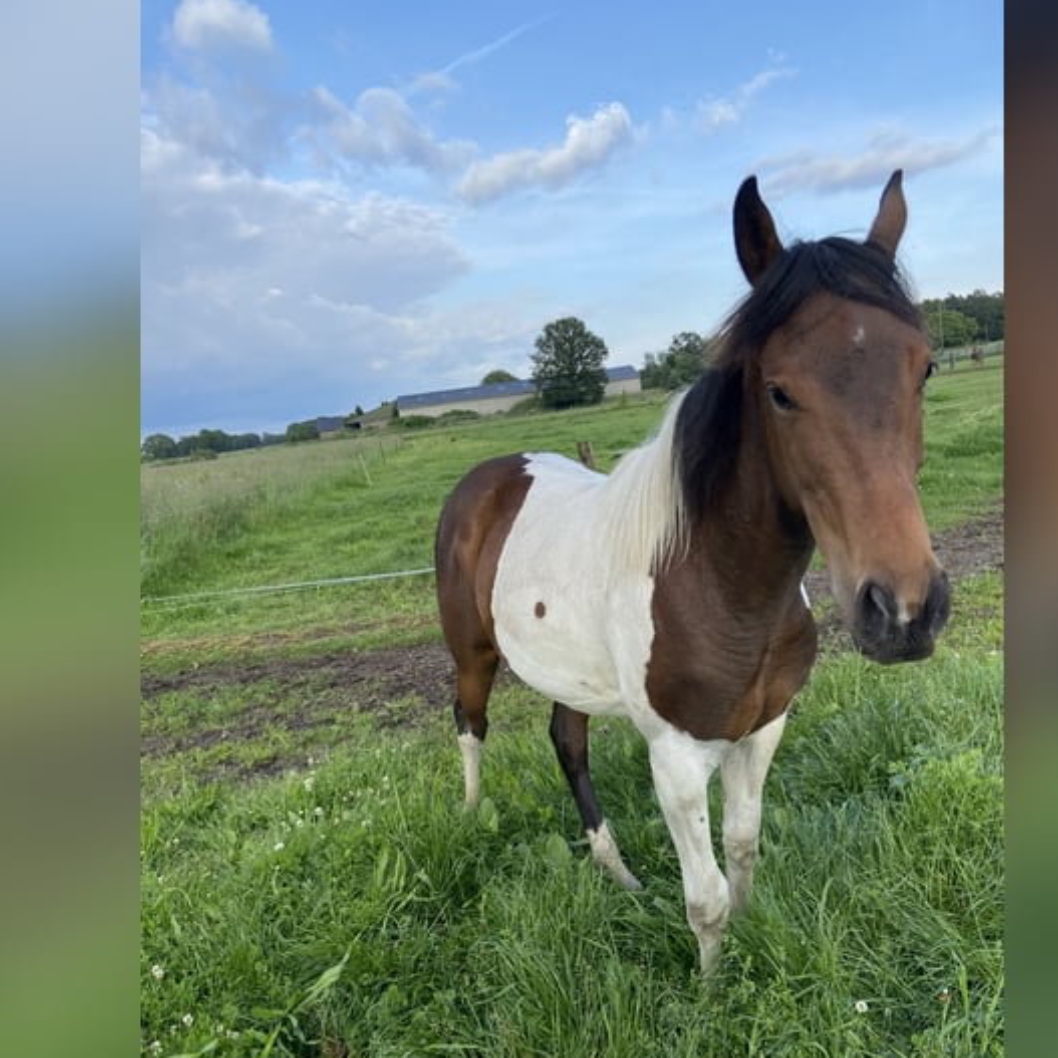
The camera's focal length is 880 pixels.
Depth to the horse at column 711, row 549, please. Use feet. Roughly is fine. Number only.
5
